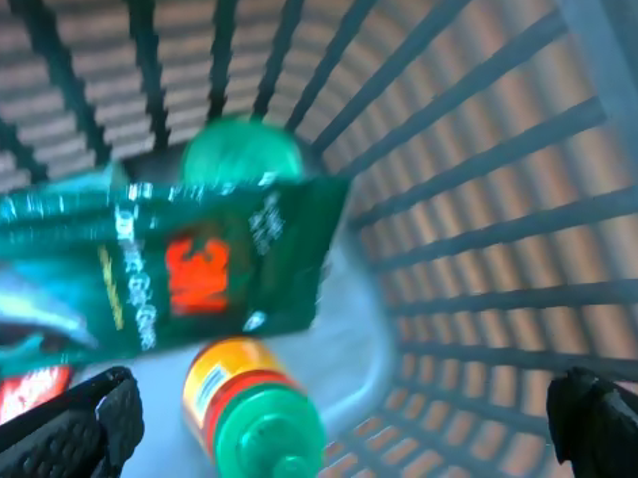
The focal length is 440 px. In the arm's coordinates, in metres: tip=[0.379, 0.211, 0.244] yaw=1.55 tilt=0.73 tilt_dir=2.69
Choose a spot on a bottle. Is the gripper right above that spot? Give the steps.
Bottle: at (256, 410)
Spot straight below the gripper: (235, 344)
Error right in the picture ≈ -0.007 m (measured parallel to the ground, though from here the point appears right of the landing spot)
Error up in the picture ≈ -0.017 m
Picture right, in the arm's axes = (cos(yaw), sin(yaw)) = (cos(1.55), sin(1.55)) = (0.021, 1.000)
Picture up, in the arm's axes = (-sin(yaw), cos(yaw)) = (-1.000, 0.021)
Move = error right · picture right + error up · picture up = -0.007 · (0.021, 1.000) + (-0.017) · (-1.000, 0.021) = (0.017, -0.007) m
Target = tip + move = (0.379, 0.211) + (0.017, -0.007) = (0.396, 0.204) m
Distance to move = √(0.017² + (-0.007)²) = 0.018 m
Lined up (within 0.02 m)? 0.018 < 0.02, so yes
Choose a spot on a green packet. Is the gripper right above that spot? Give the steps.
Green packet: at (161, 267)
Spot straight below the gripper: (235, 344)
Error right in the picture ≈ -0.046 m
Error up in the picture ≈ 0.040 m
Picture right, in the arm's axes = (cos(yaw), sin(yaw)) = (cos(1.55), sin(1.55)) = (0.021, 1.000)
Picture up, in the arm's axes = (-sin(yaw), cos(yaw)) = (-1.000, 0.021)
Move = error right · picture right + error up · picture up = -0.046 · (0.021, 1.000) + 0.040 · (-1.000, 0.021) = (-0.041, -0.045) m
Target = tip + move = (0.379, 0.211) + (-0.041, -0.045) = (0.338, 0.166) m
Distance to move = √((-0.041)² + (-0.045)²) = 0.061 m
Lined up (within 0.02 m)? 0.061 ≥ 0.02, so no
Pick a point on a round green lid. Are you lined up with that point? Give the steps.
Round green lid: at (243, 156)
Spot straight below the gripper: (235, 344)
Error right in the picture ≈ -0.010 m
Error up in the picture ≈ 0.103 m
Picture right, in the arm's axes = (cos(yaw), sin(yaw)) = (cos(1.55), sin(1.55)) = (0.021, 1.000)
Picture up, in the arm's axes = (-sin(yaw), cos(yaw)) = (-1.000, 0.021)
Move = error right · picture right + error up · picture up = -0.010 · (0.021, 1.000) + 0.103 · (-1.000, 0.021) = (-0.103, -0.008) m
Target = tip + move = (0.379, 0.211) + (-0.103, -0.008) = (0.276, 0.203) m
Distance to move = √((-0.103)² + (-0.008)²) = 0.103 m
Lined up (within 0.02 m)? 0.103 ≥ 0.02, so no
